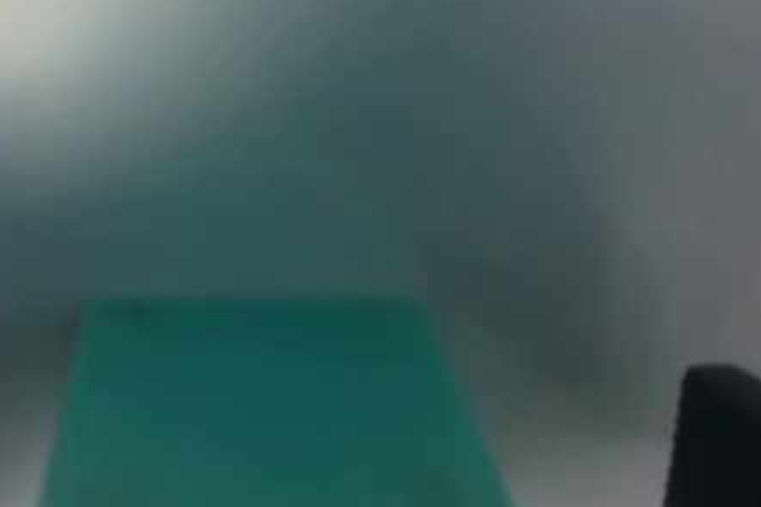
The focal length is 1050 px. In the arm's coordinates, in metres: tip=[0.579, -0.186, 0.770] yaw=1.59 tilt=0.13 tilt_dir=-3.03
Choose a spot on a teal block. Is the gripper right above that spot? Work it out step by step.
Teal block: at (246, 438)
Spot straight below the gripper: (254, 362)
Offset right in the image ≈ -0.002 m
Offset up in the image ≈ 0.008 m (as if seen from straight overhead; perspective puts the point's pixel below the landing spot)
Image right, in the arm's axes = (cos(yaw), sin(yaw)) = (cos(1.59), sin(1.59)) = (-0.019, 1.000)
Image up, in the arm's axes = (-sin(yaw), cos(yaw)) = (-1.000, -0.019)
Move = offset right × image right + offset up × image up = -0.002 × (-0.019, 1.000) + 0.008 × (-1.000, -0.019) = (-0.008, -0.002) m
New position = tip + move = (0.579, -0.186) + (-0.008, -0.002) = (0.571, -0.188) m
Length of the move = √((-0.008)² + (-0.002)²) = 0.008 m
Lined up (within 0.02 m)? 0.008 < 0.02, so yes
